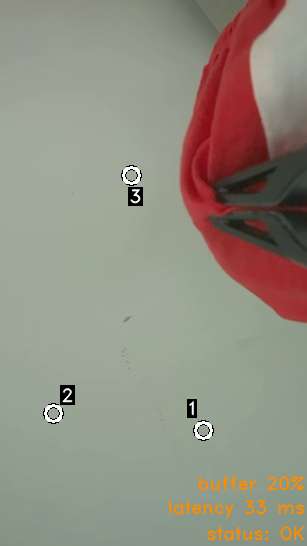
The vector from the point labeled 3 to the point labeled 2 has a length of 27 centimetres.
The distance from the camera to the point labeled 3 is 45 centimetres.
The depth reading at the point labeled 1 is 37 centimetres.
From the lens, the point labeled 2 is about 36 centimetres away.
